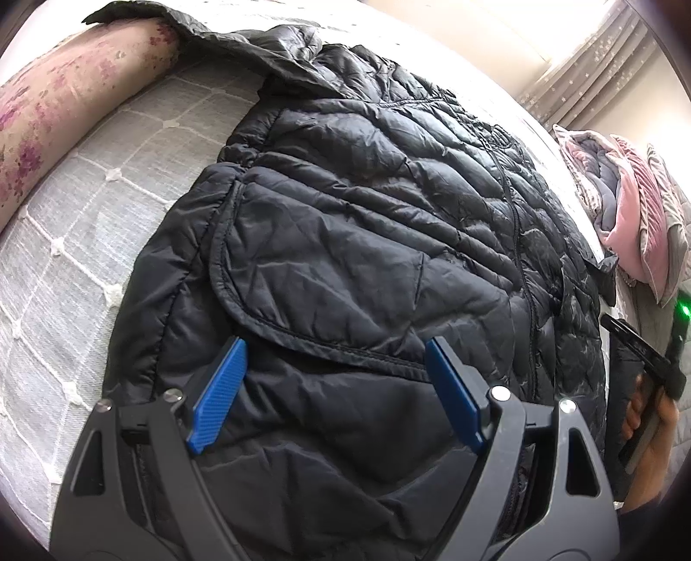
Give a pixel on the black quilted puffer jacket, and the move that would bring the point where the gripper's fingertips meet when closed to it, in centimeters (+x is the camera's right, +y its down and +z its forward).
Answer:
(372, 242), offset (2.2, -5.3, 1.9)

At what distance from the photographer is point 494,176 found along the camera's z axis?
0.891 ft

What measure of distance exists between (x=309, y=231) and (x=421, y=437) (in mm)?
123

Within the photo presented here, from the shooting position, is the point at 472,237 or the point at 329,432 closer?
the point at 329,432

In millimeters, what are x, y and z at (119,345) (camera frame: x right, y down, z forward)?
(-106, 35, 97)

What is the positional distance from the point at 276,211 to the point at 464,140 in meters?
0.29

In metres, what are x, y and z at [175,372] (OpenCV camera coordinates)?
(-0.073, 0.046, 0.102)

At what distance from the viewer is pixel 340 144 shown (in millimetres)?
182

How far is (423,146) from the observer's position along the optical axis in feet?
0.74

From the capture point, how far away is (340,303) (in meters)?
0.13

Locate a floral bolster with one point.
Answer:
(65, 99)

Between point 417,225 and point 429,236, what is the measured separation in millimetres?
12

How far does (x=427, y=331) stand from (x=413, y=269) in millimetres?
36

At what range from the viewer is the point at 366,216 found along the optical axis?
6.68 inches

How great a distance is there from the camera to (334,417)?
0.10 m

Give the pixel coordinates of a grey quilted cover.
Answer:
(87, 225)

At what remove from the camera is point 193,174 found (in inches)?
6.56

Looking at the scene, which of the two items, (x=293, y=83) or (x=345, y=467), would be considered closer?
(x=345, y=467)

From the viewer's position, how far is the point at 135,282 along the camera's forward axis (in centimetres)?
11.1
